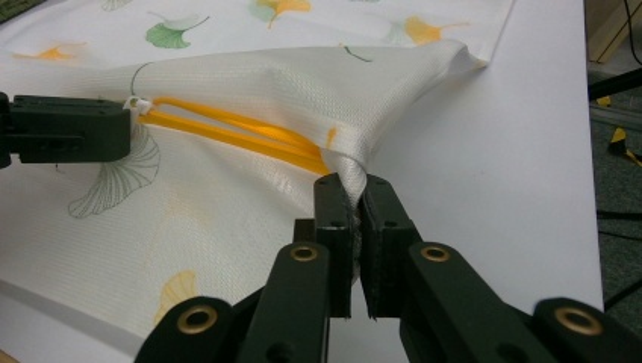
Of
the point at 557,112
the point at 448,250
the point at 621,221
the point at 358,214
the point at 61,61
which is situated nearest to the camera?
the point at 448,250

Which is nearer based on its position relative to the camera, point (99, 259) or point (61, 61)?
point (99, 259)

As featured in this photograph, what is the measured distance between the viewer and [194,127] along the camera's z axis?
0.17 metres

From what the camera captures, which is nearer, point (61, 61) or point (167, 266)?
point (167, 266)

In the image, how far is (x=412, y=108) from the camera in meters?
0.23

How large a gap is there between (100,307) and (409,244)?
0.16 metres

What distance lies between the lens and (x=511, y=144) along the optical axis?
0.688 ft

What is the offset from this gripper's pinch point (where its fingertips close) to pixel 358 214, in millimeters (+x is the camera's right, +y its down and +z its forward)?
(2, 3, -17)

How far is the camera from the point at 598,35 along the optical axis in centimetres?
131.1

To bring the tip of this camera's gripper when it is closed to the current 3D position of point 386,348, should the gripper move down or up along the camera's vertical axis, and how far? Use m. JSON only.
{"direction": "down", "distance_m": 0.066}

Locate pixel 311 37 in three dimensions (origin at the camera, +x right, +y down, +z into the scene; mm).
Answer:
(-8, -127, 289)

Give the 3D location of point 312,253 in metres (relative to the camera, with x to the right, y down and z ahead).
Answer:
(-0.002, 0.016, 0.071)

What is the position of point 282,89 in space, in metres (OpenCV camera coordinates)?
(-0.015, -0.037, 0.134)

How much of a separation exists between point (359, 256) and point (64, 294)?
0.16m

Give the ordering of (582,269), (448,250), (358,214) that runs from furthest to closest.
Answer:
(582,269) > (358,214) > (448,250)

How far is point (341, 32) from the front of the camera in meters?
0.29

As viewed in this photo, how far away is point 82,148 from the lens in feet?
0.47

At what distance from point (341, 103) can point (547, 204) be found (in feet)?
0.47

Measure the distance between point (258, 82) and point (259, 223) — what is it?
69 millimetres

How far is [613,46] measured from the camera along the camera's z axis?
1.30 m

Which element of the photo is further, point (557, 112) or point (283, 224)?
point (557, 112)

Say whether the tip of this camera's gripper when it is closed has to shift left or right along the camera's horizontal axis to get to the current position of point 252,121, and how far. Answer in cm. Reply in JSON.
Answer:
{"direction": "left", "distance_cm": 4.1}

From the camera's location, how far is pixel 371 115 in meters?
0.11

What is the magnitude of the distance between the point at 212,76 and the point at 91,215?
10.9cm

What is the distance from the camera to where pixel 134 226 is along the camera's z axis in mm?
180

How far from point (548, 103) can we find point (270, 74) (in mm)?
205

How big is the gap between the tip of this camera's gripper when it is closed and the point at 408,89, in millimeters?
63
